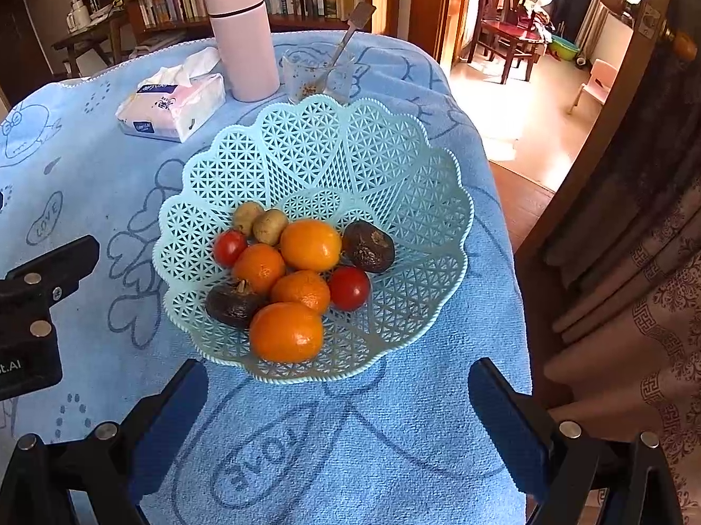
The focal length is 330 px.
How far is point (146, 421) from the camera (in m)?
0.069
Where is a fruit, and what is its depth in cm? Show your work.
Pixel: (309, 244)
Opposite edges: (279, 240), (341, 249)
Apparent span = sqrt((341 - 279)^2 + (249 - 240)^2) = 63 px
Physical span ≈ 4.2 cm
Distance = focal length * physical span / apparent span = 330 * 4.2 / 63 = 22.0 cm
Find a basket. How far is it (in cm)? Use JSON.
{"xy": [391, 147], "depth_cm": 23.7}
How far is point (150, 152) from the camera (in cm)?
31.7
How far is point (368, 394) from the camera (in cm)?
19.0
